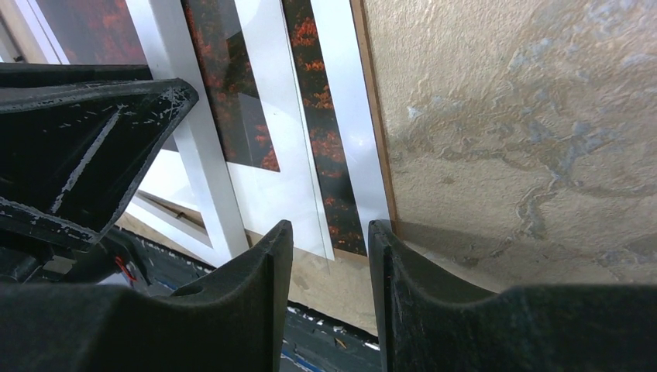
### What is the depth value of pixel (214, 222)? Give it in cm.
21 centimetres

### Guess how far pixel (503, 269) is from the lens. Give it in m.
0.13 metres

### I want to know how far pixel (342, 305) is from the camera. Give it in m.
0.21 metres

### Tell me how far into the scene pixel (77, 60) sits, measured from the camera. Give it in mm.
261 millimetres

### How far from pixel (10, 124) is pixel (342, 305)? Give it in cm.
18 centimetres

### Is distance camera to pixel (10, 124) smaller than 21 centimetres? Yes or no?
yes

